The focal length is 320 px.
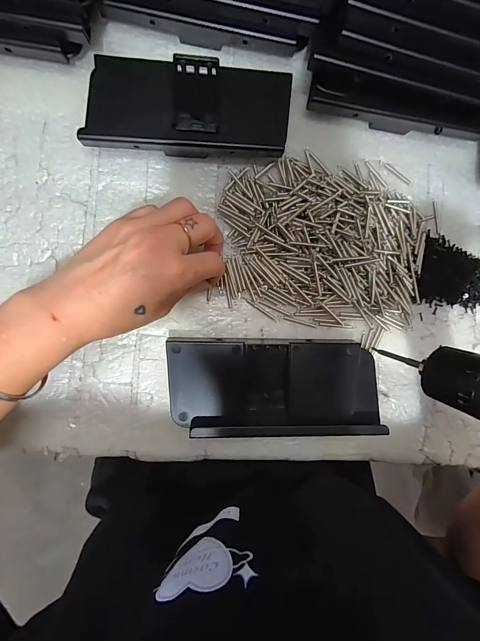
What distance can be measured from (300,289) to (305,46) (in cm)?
22.5

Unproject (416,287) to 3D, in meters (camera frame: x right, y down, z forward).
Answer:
(0.167, -0.031, 0.305)

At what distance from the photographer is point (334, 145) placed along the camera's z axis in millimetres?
309

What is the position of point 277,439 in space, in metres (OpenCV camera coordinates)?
(0.034, 0.108, 0.291)

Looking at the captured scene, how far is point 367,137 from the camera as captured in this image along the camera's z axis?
31.4 cm

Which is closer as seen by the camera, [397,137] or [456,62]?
[456,62]

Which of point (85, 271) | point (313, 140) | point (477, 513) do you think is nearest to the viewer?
point (85, 271)

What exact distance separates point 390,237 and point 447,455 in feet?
0.71

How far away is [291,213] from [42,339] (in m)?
0.21

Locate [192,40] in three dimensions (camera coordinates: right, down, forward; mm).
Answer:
(-43, -254, 295)

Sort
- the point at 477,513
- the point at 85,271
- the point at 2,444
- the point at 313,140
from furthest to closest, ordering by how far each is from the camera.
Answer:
the point at 313,140 → the point at 2,444 → the point at 477,513 → the point at 85,271

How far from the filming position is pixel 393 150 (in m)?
0.32

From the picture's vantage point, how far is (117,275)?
205 millimetres

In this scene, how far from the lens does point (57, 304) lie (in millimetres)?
197

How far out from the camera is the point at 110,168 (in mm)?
284

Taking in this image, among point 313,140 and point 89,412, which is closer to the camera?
point 89,412

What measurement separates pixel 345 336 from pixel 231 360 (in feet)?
0.37

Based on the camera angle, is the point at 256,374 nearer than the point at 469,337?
Yes

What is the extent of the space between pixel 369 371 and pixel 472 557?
157 mm

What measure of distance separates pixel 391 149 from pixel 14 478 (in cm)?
120.1

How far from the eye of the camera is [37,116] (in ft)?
0.92

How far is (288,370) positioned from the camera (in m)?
0.28

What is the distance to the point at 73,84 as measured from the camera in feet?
0.93
